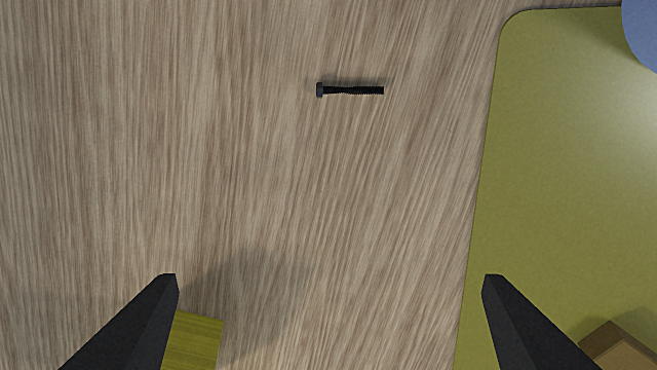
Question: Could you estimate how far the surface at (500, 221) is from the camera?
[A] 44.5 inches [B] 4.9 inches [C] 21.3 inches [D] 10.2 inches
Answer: [D]

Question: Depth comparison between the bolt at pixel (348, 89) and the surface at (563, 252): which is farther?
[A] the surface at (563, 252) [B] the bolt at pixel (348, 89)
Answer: [A]

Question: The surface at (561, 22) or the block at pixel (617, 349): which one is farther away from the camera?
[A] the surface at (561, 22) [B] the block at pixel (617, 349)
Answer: [B]

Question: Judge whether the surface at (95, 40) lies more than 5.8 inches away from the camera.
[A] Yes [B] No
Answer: [A]

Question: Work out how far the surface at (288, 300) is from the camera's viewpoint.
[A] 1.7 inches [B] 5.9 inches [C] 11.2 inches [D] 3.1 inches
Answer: [C]

